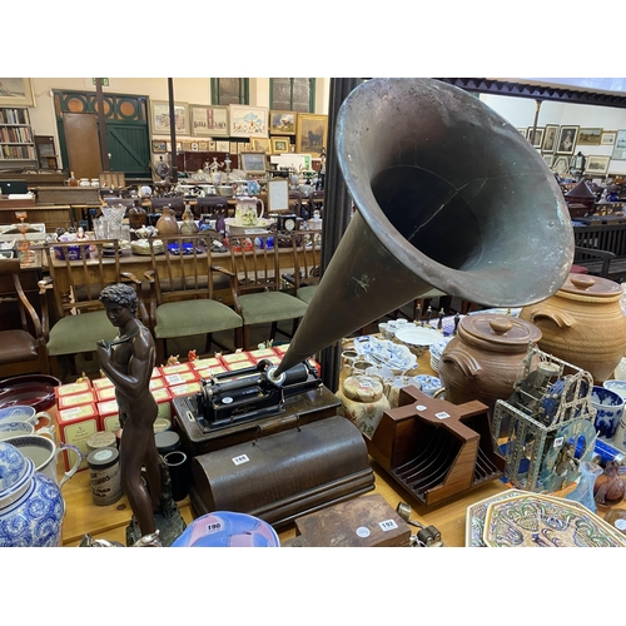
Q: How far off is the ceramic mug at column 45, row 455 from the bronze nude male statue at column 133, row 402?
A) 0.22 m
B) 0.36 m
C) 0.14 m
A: A) 0.22 m
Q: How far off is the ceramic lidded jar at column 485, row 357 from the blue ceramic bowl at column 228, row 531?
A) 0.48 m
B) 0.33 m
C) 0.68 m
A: C) 0.68 m
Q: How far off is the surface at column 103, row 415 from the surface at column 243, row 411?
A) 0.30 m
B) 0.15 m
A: A) 0.30 m
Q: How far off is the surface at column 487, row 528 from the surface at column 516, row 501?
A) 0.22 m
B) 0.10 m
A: B) 0.10 m
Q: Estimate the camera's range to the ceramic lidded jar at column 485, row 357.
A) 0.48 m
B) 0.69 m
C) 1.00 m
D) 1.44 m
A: D) 1.44 m
